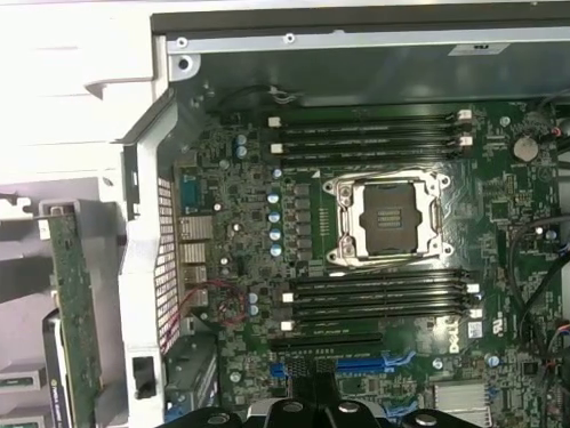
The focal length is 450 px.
**How far away from the viewer does the CPU socket at pixel (390, 217) sit?
A) 35.9 cm B) 57.2 cm**
A

**depth of the spot at (185, 349)
A) 65.0 cm B) 31.6 cm C) 133.7 cm D) 15.4 cm**
B

**The spot at (97, 209) is how far from the camera?
A) 62.0 cm B) 103.7 cm C) 37.0 cm**
C

**How far is the spot at (454, 354) from where the picture was taken?
A) 260.0 cm B) 69.7 cm C) 134.6 cm D) 36.1 cm**
D

**Find the distance between the spot at (366, 77) and the camera.
A) 62.0 cm B) 28.6 cm**
B

**How much distance lies between the CPU socket at pixel (390, 217) and the spot at (22, 244), point to point?
A) 41.9 cm B) 29.9 cm**
B

**Figure out whether the spot at (55, 357) or the spot at (417, 130) is nearer the camera.
A) the spot at (55, 357) B) the spot at (417, 130)**
A

